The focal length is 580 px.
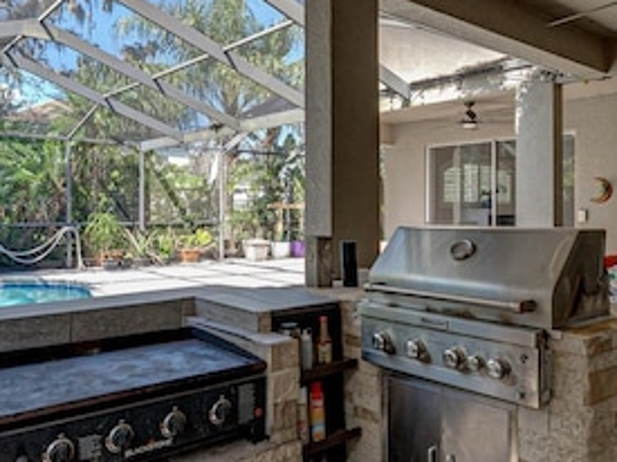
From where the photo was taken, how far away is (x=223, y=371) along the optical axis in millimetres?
2037

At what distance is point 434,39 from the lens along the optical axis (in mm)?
5211

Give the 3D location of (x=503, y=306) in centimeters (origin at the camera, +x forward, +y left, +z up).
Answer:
(200, -66, -25)

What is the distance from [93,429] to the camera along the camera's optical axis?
1743 millimetres

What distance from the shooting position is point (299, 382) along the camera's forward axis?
7.63 feet

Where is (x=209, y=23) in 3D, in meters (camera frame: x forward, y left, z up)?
(5.76, 1.02, 2.13)

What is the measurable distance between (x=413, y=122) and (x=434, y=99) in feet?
10.1

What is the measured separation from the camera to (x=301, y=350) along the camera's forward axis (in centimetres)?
246

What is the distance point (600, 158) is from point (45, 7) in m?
6.68

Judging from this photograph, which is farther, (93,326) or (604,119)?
(604,119)

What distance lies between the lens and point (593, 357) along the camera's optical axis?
1859mm

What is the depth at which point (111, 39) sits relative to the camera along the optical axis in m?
6.67

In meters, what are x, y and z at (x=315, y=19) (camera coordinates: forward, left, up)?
(3.05, -0.03, 1.14)

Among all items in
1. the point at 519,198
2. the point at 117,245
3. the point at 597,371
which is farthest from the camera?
the point at 117,245

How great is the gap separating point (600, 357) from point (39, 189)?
28.6 ft

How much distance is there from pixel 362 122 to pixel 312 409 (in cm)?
153

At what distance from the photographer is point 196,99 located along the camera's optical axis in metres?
8.07

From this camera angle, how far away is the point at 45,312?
2.21 metres

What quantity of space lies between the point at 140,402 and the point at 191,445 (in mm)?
277

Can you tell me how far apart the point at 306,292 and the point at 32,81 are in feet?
22.1

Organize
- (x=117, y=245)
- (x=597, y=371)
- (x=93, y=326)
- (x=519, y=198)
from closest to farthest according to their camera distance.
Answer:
(x=597, y=371) < (x=93, y=326) < (x=519, y=198) < (x=117, y=245)

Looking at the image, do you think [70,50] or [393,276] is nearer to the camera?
[393,276]

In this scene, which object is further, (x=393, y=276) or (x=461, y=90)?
(x=461, y=90)
